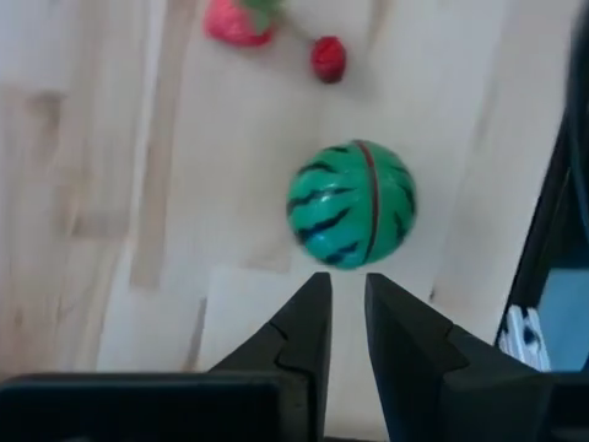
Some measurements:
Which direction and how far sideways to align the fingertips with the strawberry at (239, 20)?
4.5 cm left.
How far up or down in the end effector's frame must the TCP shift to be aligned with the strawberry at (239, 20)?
8.0 cm up.
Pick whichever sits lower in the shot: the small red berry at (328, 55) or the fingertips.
The fingertips.
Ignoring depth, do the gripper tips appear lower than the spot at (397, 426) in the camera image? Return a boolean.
False.
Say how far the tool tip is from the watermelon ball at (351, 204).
6.2 cm.
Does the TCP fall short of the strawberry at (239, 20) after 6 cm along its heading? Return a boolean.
True
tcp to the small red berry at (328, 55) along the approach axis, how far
10.9 cm.
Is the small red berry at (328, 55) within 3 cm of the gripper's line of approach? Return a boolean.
False
